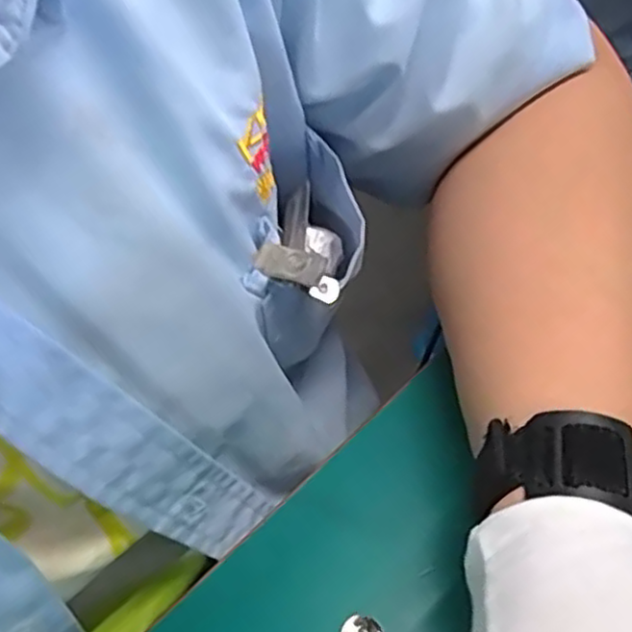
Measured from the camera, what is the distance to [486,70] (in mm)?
274

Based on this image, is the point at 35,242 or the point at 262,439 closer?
the point at 35,242

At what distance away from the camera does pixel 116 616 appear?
27.3 cm

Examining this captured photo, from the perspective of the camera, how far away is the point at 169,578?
11.18 inches

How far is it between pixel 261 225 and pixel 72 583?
0.129 m

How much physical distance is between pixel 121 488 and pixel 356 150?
0.493 ft

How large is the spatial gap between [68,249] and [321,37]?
0.367 ft

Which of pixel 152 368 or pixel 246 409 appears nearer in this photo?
pixel 152 368

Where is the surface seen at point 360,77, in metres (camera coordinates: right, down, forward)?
(0.016, -0.083, 0.262)

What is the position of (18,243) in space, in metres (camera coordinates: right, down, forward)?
(-0.075, -0.018, 0.198)

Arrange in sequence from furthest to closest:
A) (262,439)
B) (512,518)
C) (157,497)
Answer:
(262,439) > (157,497) > (512,518)

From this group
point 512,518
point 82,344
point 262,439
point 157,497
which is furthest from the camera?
point 262,439

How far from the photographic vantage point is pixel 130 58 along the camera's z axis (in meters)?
0.208

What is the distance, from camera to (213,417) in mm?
243

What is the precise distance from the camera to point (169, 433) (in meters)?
0.229

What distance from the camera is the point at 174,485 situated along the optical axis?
0.243 metres

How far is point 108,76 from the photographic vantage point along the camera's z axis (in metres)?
0.209

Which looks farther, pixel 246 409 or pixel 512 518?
pixel 246 409

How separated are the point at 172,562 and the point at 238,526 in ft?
0.092

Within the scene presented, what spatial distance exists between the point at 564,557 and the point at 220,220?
143 millimetres

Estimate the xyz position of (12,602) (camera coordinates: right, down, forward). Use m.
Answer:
(-0.085, 0.082, 0.213)

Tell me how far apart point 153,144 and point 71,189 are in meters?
0.029

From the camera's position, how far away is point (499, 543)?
7.17 inches
